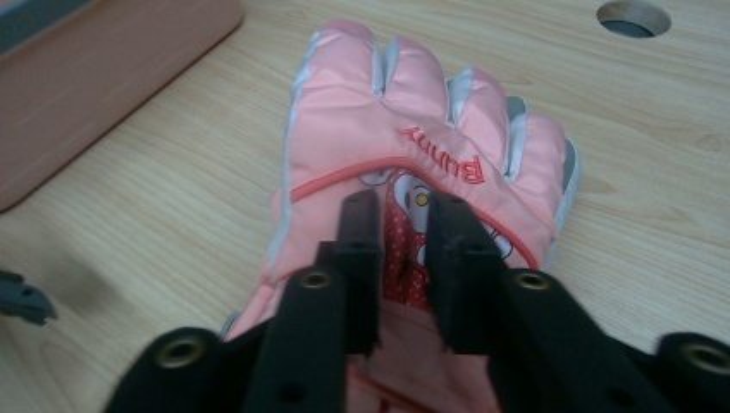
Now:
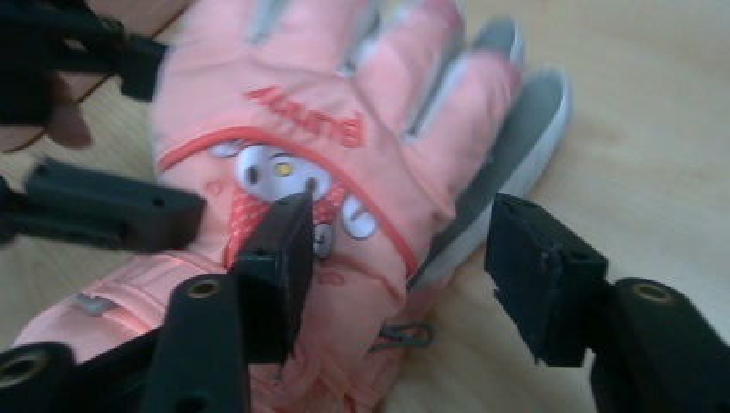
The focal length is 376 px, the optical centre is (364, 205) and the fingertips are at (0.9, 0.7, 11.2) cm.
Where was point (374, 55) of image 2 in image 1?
[465, 112]
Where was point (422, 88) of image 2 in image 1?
[506, 140]
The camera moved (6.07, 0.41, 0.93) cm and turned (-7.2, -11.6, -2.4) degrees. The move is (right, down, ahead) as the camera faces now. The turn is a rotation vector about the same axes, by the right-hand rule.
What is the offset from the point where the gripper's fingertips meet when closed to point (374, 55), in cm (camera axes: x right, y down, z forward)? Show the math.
Same point in image 1: (465, 112)
Lens distortion: small
Without the rotation = (465, 112) rotated by (7.2, 11.6, 2.4) degrees = (565, 56)
Parallax in x = 565 − 374 = 191 px
Pixels from centre = 565 − 364 = 201 px
Depth = (focal length × move right − pixels from centre × move ahead) ÷ parallax = (376 × 6.07 − 201 × 0.93) ÷ 191 = (2282.32 − 186.93) ÷ 191 = 2095.39 ÷ 191 = 11.0 cm
Right of the camera = (x − centre x) × depth ÷ focal length = (374 − 364) × 11.0 ÷ 376 = 0.3 cm
Down from the camera = (y − centre y) × depth ÷ focal length = (55 − 205) × 11.0 ÷ 376 = -4.4 cm
From the fingertips = (right, down, depth) − fingertips = (0.3, -4.4, 11.0) − (0.9, 0.7, 11.2) = (-0.6, -5.1, -0.2) cm
Between the fingers? no
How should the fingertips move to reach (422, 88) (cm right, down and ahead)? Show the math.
Same point in image 1: (506, 140)
Lens distortion: small
Without the rotation = (506, 140) rotated by (7.2, 11.6, 2.4) degrees = (612, 88)
Parallax in x = 612 − 422 = 190 px
Pixels from centre = 612 − 364 = 248 px
Depth = (focal length × move right − pixels from centre × move ahead) ÷ parallax = (376 × 6.07 − 248 × 0.93) ÷ 190 = (2282.32 − 230.64) ÷ 190 = 2051.68 ÷ 190 = 10.8 cm
Right of the camera = (x − centre x) × depth ÷ focal length = (422 − 364) × 10.8 ÷ 376 = 1.7 cm
Down from the camera = (y − centre y) × depth ÷ focal length = (88 − 205) × 10.8 ÷ 376 = -3.4 cm
From the fingertips = (right, down, depth) − fingertips = (1.7, -3.4, 10.8) − (0.9, 0.7, 11.2) = (0.8, -4.1, -0.4) cm
Between the fingers? no
